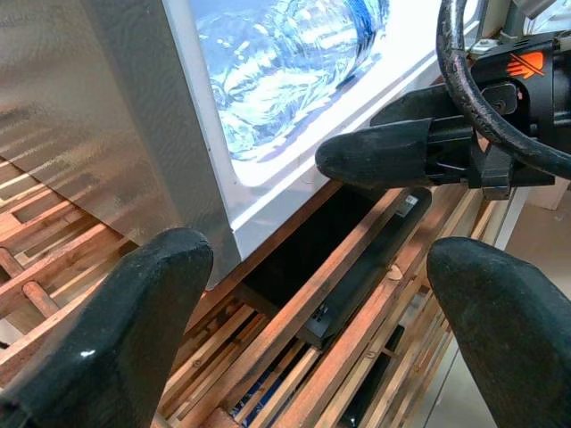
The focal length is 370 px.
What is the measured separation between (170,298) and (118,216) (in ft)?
0.442

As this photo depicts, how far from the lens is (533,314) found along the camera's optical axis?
0.062m

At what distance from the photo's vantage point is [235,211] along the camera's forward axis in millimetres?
165

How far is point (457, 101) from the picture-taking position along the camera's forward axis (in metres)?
0.094

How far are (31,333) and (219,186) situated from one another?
0.108 meters

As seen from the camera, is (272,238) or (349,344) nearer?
(349,344)

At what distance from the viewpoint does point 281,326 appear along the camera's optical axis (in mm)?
161

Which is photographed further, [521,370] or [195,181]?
[195,181]

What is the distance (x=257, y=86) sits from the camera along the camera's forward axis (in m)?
0.197

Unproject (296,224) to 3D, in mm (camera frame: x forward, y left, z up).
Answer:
(223, -5, -5)

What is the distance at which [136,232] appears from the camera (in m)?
0.190

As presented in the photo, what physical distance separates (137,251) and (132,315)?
18 millimetres

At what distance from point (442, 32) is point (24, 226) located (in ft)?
0.835

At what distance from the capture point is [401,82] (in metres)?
0.272

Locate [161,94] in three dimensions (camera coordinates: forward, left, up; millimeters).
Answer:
(110, 39, 37)

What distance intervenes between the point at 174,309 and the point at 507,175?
126 mm

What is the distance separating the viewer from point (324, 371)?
14.9 cm

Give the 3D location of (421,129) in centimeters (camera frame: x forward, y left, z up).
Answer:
(14.4, -5.3, 3.4)

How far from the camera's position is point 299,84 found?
21.3 centimetres

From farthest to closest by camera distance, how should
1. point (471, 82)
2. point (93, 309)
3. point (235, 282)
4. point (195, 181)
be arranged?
point (235, 282) > point (195, 181) > point (471, 82) > point (93, 309)

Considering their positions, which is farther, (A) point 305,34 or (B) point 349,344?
(A) point 305,34

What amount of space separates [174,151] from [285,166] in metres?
0.076

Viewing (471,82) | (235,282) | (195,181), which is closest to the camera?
(471,82)
